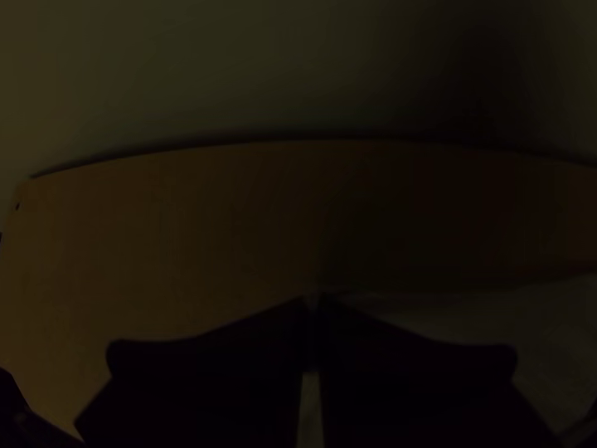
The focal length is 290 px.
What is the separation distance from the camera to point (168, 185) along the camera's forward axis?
154 mm

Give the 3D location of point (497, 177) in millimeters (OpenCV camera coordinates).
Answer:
(112, -27, 133)

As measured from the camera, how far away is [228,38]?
4.56 inches

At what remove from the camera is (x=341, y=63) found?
131mm

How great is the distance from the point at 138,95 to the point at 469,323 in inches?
8.58

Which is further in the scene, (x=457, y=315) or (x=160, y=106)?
(x=160, y=106)

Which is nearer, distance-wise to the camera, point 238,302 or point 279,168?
point 238,302

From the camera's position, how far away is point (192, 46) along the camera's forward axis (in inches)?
4.61

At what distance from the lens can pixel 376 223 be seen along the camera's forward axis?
0.422 ft

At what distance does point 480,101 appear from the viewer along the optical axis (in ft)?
0.462

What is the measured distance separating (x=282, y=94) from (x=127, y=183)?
111mm

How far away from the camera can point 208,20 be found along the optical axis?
0.105 metres

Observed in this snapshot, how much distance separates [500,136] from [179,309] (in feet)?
0.768

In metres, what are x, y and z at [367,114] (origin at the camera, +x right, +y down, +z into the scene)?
(0.042, -0.067, 0.163)

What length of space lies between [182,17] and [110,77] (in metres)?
0.061

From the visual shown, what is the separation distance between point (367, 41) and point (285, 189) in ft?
0.283

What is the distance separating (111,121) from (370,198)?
6.92 inches

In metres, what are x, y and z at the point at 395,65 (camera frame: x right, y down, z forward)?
(0.050, -0.084, 0.128)

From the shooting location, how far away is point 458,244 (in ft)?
0.397

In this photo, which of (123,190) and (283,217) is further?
(123,190)

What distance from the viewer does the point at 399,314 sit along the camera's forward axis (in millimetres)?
114
